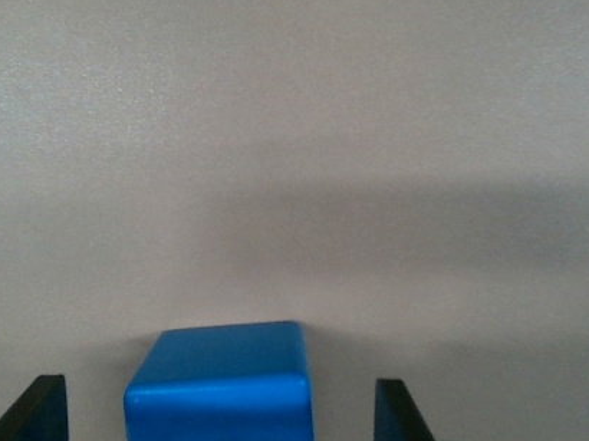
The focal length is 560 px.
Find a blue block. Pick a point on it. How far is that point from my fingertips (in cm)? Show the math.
Where the fingertips would meet: pixel (227, 395), depth ≈ 16.4 cm
Blue block: pixel (221, 425), depth ≈ 14.6 cm
Ahead = object depth - fingertip depth = 14.6 - 16.4 = -1.8 cm
Right of the fingertips ≈ 0.0 cm
Down from the fingertips ≈ 0.2 cm
Distance = sqrt(ahead^2 + right^2 + down^2) = sqrt((-1.8)^2 + 0.0^2 + 0.2^2) = 1.8 cm
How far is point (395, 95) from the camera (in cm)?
18.8
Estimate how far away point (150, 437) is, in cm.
14.6
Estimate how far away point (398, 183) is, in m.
0.191
